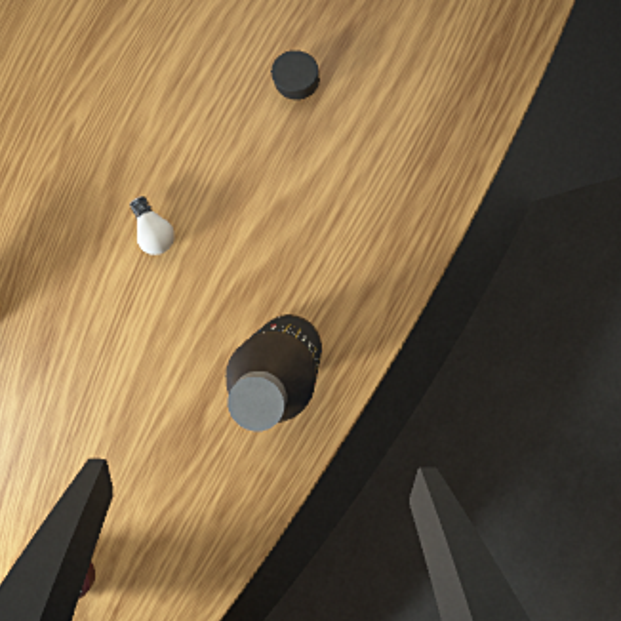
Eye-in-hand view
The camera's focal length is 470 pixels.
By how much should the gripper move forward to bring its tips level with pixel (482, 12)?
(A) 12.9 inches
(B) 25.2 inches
A
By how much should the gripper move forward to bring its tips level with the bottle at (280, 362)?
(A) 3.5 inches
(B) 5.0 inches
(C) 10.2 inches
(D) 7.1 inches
B
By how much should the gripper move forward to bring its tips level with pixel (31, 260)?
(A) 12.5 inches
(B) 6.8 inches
A
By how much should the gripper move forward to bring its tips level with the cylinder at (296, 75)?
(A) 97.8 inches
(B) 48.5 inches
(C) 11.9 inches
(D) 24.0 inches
C
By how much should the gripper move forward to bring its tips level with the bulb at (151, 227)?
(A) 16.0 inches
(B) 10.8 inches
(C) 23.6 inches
B
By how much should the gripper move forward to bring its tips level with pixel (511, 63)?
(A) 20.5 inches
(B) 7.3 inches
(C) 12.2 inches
C
